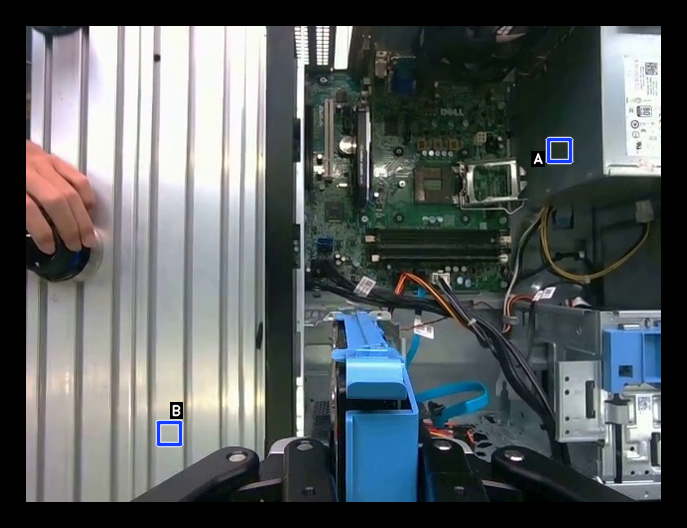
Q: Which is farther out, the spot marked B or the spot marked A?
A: The spot marked B.
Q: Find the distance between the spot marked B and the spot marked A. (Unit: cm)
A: Approximately 49.7 cm.
